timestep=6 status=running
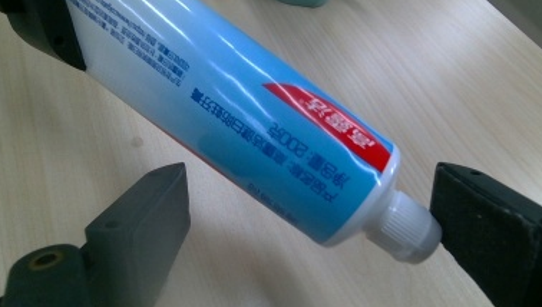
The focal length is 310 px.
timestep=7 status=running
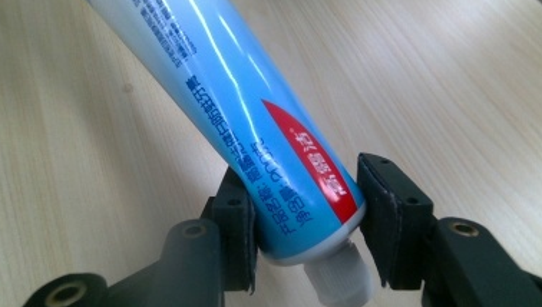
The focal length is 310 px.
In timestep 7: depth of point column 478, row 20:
11.8 inches
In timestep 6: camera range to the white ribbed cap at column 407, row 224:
3.6 inches
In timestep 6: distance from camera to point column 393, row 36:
11.4 inches
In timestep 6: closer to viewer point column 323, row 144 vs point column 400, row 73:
Point column 323, row 144
